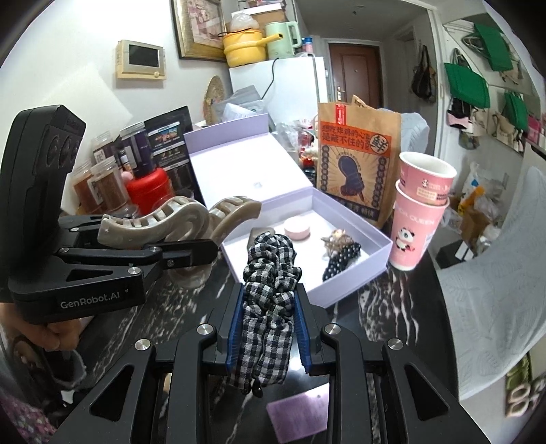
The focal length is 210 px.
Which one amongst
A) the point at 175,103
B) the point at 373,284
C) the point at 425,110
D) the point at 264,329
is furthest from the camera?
the point at 425,110

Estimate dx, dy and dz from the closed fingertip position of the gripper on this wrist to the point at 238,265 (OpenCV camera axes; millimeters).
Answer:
(-54, 19, 227)

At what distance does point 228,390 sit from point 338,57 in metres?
4.12

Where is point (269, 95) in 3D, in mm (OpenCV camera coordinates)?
(0, -721, 937)

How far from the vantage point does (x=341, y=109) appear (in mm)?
298

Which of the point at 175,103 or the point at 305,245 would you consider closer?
the point at 305,245

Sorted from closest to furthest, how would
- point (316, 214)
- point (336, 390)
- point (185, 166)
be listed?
1. point (336, 390)
2. point (316, 214)
3. point (185, 166)

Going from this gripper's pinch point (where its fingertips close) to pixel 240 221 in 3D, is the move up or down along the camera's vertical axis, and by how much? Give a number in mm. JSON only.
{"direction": "up", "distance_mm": 45}

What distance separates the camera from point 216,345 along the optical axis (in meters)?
0.07

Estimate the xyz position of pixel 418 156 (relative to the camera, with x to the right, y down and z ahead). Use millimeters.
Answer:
(220, -113, 238)

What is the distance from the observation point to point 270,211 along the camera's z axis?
419mm

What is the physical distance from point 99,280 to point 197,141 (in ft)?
1.54

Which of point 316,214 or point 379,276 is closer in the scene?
point 379,276

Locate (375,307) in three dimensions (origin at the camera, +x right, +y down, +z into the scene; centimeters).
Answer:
(14.9, 10.4, 25.6)

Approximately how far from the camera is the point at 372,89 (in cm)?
272.2

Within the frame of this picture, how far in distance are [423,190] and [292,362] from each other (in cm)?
26.3

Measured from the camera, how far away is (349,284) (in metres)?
0.27

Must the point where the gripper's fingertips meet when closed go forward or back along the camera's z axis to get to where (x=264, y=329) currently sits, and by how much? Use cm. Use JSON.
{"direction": "back", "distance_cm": 3.2}

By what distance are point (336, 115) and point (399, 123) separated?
0.365 feet

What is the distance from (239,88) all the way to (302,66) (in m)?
0.35

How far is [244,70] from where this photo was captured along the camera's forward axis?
86.4 cm

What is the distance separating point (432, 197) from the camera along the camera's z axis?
201 millimetres

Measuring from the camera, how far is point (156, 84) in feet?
1.78

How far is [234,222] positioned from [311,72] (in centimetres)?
106.3

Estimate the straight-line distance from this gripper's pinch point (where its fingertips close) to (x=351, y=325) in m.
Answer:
0.18

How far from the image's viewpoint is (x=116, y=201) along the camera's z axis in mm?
336

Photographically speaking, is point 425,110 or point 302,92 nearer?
point 302,92
